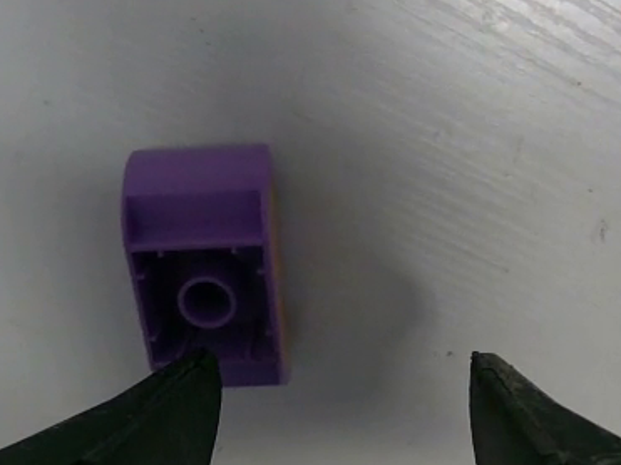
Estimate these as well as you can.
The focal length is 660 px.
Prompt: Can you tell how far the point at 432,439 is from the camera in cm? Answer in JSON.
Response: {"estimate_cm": 19.1}

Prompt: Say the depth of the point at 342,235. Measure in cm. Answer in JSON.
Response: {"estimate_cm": 16.7}

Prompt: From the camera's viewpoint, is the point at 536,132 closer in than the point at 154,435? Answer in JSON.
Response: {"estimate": false}

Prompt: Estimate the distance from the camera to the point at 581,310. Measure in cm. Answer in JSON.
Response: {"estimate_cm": 17.3}

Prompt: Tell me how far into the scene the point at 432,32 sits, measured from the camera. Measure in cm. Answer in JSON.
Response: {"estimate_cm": 14.9}

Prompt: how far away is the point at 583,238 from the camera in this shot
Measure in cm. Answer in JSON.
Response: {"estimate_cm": 16.5}

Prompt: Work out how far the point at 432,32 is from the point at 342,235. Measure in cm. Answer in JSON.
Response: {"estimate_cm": 5.2}

